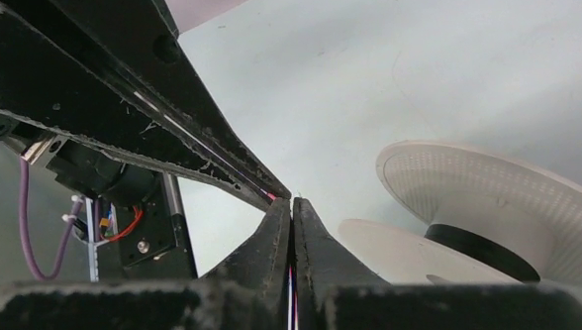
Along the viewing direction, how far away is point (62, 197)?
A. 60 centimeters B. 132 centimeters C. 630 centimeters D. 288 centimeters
A
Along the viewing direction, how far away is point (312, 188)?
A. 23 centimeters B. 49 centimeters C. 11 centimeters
B
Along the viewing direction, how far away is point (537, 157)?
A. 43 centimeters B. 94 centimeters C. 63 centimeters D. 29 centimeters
A
